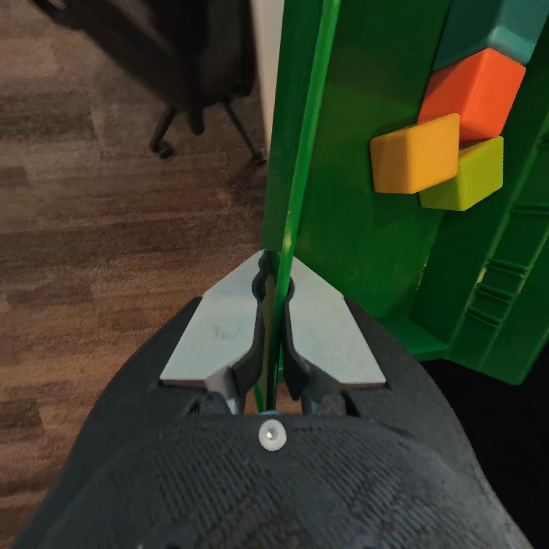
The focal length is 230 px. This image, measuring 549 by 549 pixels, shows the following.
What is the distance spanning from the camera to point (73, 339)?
104.2 centimetres

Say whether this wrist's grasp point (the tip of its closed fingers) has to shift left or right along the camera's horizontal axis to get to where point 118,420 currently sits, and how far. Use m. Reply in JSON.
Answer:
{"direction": "left", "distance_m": 0.038}

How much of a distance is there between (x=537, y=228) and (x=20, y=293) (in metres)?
1.54

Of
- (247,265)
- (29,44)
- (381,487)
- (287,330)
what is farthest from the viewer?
(29,44)

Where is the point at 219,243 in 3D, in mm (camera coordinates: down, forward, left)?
(-139, 1029, 247)

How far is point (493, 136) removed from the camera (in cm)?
16.6

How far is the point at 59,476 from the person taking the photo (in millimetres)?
47

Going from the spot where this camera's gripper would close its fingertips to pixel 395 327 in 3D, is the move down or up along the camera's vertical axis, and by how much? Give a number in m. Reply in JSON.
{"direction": "down", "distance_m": 0.069}

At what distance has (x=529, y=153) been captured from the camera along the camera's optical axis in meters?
0.17

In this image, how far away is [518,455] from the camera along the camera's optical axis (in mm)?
159

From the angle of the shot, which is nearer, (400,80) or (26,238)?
(400,80)

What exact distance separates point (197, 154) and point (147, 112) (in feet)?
0.80

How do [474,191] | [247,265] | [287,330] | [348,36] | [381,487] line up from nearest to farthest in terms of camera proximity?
[381,487], [287,330], [247,265], [348,36], [474,191]

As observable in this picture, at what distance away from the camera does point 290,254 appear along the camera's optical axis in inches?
3.91

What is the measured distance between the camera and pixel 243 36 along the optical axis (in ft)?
1.65

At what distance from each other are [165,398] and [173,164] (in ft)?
3.62

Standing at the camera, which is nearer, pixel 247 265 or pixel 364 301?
pixel 247 265

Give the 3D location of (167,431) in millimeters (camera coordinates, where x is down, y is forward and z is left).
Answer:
(34, 50, 23)

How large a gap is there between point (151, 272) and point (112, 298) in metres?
0.21

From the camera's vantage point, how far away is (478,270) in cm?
20.1

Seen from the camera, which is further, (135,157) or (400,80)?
(135,157)

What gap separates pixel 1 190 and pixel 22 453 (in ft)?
3.98

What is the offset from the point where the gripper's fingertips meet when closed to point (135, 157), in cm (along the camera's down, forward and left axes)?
(-46.9, 79.7, 57.3)

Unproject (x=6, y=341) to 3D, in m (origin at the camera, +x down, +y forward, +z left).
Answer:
(0.297, 1.021, 1.187)

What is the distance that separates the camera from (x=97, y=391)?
108.7cm

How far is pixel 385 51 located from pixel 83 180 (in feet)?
3.90

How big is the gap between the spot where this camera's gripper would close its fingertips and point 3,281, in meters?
1.43
